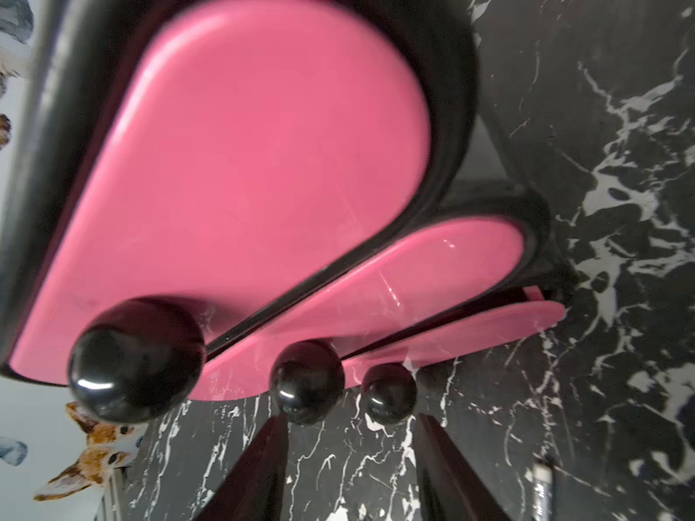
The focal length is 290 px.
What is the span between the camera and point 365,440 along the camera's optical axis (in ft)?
0.640

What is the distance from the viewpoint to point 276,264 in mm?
71

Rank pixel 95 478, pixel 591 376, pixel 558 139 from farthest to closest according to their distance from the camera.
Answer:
pixel 95 478
pixel 558 139
pixel 591 376

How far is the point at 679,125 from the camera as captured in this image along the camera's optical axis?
0.138 metres

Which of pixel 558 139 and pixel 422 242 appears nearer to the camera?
pixel 422 242

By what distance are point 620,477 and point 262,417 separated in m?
0.254

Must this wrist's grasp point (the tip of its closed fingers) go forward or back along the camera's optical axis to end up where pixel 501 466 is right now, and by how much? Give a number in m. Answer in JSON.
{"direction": "forward", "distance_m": 0.047}

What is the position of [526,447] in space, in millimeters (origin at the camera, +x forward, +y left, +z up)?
(137, -85, -84)

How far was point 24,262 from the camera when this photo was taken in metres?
0.062

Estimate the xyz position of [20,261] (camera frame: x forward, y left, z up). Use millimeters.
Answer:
(62, 69, 0)

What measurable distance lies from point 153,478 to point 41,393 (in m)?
0.222

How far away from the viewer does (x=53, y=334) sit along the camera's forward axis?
8.6 centimetres

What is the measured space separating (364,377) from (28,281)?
13.5 cm

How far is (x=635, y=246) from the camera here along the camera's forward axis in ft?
0.441

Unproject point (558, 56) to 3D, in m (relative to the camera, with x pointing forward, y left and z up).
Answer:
(0.191, -0.138, 0.124)

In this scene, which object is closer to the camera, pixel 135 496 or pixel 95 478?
pixel 135 496

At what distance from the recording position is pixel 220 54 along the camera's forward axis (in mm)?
38

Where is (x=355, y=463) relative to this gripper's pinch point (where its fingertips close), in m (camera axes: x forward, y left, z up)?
(0.100, -0.004, -0.075)

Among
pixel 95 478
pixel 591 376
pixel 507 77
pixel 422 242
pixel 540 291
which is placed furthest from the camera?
pixel 95 478

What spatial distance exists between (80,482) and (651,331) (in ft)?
2.429

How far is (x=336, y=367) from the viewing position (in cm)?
11.4

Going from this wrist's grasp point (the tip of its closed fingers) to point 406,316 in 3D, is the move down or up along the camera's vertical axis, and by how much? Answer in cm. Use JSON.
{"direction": "up", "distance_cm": 3.2}

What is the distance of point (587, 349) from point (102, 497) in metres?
0.701

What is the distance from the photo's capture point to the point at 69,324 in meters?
0.082

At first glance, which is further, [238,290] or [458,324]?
[458,324]

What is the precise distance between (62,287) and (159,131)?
5.2 centimetres

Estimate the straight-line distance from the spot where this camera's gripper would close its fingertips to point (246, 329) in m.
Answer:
0.048
